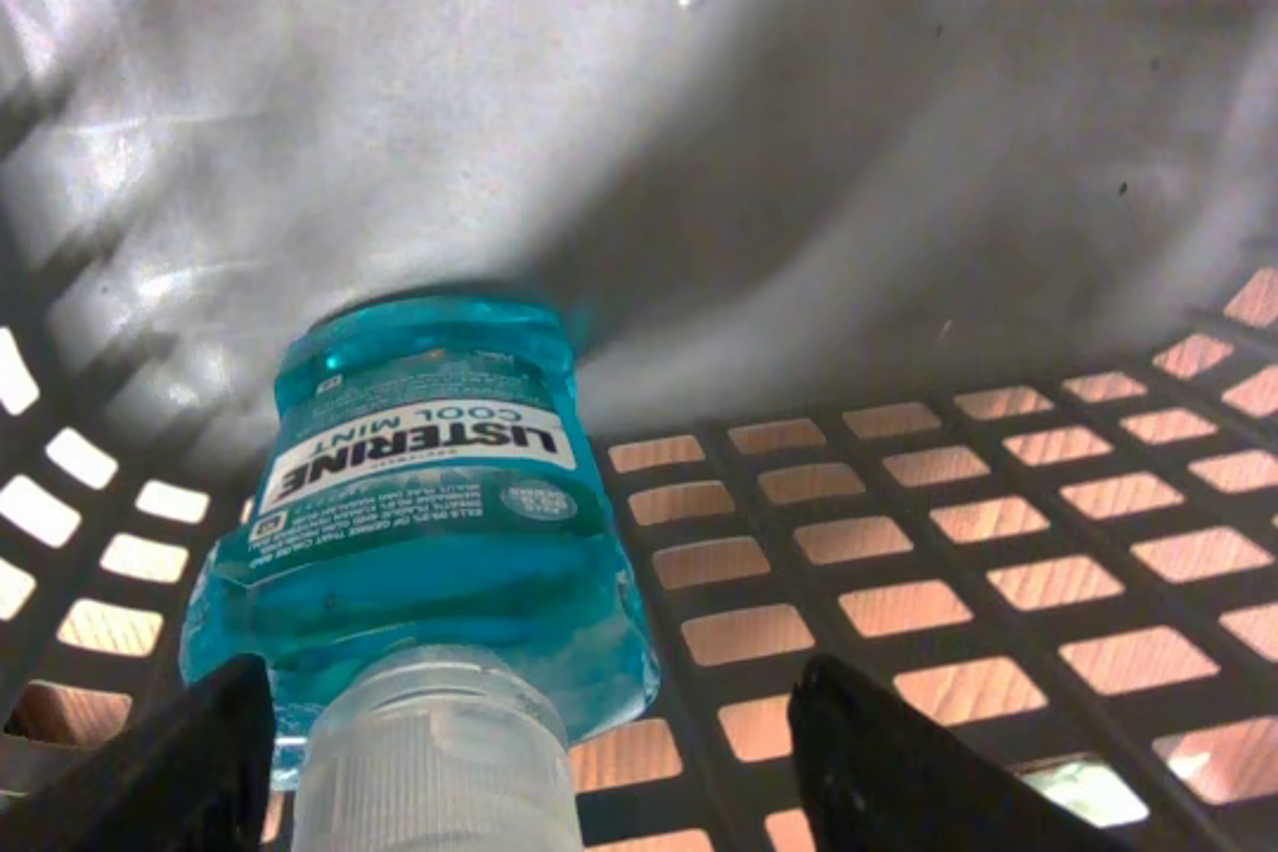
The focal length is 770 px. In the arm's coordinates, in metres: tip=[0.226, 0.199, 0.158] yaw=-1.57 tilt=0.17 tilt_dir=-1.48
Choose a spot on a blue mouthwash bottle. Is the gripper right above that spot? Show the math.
Blue mouthwash bottle: pixel (429, 540)
Spot straight below the gripper: (519, 699)
Offset right in the image ≈ -0.009 m
Offset up in the image ≈ 0.009 m
Image right, in the arm's axes = (cos(yaw), sin(yaw)) = (cos(-1.57), sin(-1.57)) = (0.001, -1.000)
Image up, in the arm's axes = (-sin(yaw), cos(yaw)) = (1.000, 0.001)
Move = offset right × image right + offset up × image up = -0.009 × (0.001, -1.000) + 0.009 × (1.000, 0.001) = (0.009, 0.009) m
New position = tip + move = (0.226, 0.199) + (0.009, 0.009) = (0.235, 0.208) m
Length of the move = √(0.009² + 0.009²) = 0.013 m
Lined up (within 0.02 m)? 0.013 < 0.02, so yes
